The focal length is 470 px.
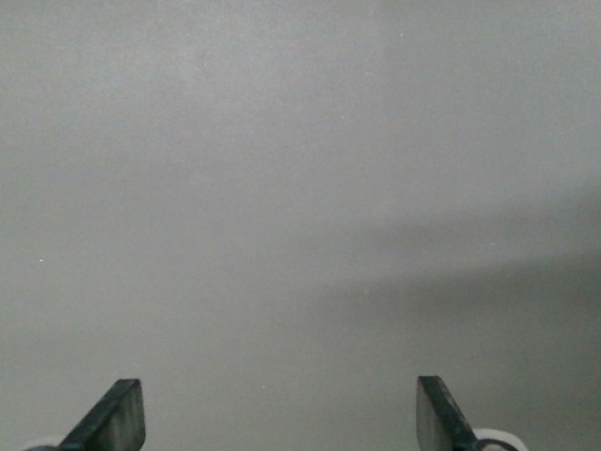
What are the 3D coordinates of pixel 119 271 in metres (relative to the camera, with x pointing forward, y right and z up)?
(0.575, -0.221, -0.056)

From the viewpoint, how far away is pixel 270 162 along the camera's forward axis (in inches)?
21.10

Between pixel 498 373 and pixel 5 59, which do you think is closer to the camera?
pixel 5 59

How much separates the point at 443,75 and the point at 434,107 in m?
0.034

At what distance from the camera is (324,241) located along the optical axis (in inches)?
21.76

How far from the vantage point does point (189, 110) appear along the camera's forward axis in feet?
1.733

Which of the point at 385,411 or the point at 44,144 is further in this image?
the point at 385,411

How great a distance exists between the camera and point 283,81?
1.691ft

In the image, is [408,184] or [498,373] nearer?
[408,184]

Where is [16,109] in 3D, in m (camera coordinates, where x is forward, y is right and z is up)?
(0.539, -0.324, 0.132)

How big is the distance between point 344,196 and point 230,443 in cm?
36.3

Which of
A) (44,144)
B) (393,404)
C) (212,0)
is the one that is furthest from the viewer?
(393,404)

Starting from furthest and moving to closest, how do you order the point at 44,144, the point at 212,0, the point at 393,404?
the point at 393,404 > the point at 44,144 > the point at 212,0

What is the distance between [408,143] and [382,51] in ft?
0.336

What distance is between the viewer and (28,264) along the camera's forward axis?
58.0 centimetres

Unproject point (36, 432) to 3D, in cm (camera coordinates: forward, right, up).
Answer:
(63.2, -35.6, -27.9)

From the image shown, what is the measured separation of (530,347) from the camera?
567mm

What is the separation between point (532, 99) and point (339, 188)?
23.1cm

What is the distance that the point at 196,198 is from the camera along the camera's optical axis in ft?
1.804

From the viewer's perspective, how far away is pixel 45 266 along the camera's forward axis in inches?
22.82

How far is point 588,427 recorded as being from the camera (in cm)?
58.6

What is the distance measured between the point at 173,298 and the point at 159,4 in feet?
1.098

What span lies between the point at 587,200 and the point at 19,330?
2.326 ft
